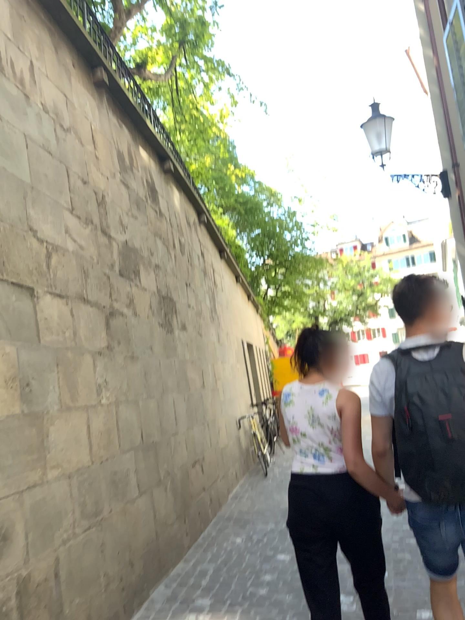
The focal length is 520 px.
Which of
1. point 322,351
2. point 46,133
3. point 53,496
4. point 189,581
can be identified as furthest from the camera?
point 189,581

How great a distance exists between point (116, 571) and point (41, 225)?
2177 mm

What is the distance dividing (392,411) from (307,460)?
1.59 feet

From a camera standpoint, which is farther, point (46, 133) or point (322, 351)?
point (46, 133)

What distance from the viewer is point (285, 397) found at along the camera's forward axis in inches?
92.5

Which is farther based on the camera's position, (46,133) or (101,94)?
(101,94)

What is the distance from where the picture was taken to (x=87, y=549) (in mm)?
2945

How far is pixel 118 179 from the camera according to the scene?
460cm

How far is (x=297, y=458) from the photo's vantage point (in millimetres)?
2289

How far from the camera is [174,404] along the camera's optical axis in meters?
4.95

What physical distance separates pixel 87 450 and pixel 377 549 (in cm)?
177

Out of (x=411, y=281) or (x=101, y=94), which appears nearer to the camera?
(x=411, y=281)

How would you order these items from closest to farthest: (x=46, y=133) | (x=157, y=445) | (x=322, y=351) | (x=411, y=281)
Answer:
(x=411, y=281)
(x=322, y=351)
(x=46, y=133)
(x=157, y=445)

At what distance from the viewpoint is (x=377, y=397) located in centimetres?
201

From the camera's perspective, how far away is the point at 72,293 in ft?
10.8

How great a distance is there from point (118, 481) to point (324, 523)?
180 centimetres

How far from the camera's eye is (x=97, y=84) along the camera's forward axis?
4641mm

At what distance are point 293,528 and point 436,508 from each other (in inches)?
25.7

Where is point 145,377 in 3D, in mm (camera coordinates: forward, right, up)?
(4324, -731, -577)

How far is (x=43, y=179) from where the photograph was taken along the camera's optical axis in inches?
125

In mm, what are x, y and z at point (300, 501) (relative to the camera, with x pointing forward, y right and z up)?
(2209, 283, -818)

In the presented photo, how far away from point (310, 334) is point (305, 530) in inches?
32.8

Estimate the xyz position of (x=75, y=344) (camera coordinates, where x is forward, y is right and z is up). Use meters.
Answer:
(3.22, -0.98, -0.22)
